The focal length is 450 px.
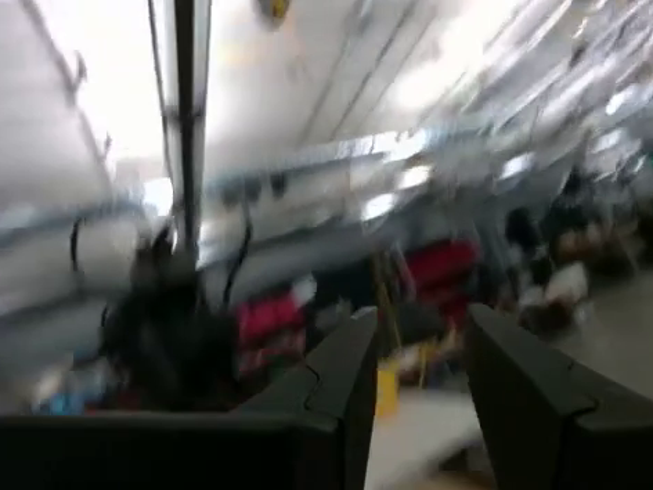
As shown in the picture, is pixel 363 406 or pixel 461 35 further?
pixel 461 35

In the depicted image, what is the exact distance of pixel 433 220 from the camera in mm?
5124

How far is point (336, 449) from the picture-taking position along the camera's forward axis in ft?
0.183

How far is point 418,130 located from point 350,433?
499.9cm

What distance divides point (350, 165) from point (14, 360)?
12.922 ft

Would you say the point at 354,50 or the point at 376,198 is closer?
the point at 354,50

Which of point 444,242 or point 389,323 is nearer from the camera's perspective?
point 389,323

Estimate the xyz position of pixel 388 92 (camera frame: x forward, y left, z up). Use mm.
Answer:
(4085, -580, 1415)

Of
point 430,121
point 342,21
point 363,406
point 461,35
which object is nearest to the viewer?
point 363,406

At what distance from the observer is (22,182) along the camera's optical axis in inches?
139.33

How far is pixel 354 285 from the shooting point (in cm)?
507.0

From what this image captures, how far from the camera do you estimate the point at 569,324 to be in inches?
167.26

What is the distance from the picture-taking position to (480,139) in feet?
16.398

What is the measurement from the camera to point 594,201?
464.5 cm

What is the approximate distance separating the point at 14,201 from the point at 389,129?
130.53 inches

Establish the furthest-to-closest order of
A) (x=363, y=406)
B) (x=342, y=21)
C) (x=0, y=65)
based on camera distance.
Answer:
(x=342, y=21) → (x=0, y=65) → (x=363, y=406)

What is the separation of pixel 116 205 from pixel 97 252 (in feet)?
2.277

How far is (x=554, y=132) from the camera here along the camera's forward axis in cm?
479.9

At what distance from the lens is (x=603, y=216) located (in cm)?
461.1

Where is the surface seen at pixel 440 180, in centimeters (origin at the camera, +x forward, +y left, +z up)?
(505.9, -133.3, 74.6)

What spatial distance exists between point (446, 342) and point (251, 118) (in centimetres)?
248.6

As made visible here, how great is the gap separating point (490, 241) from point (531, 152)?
1120mm

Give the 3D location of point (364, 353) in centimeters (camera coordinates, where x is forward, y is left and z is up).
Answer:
(7.7, -0.7, -1.9)
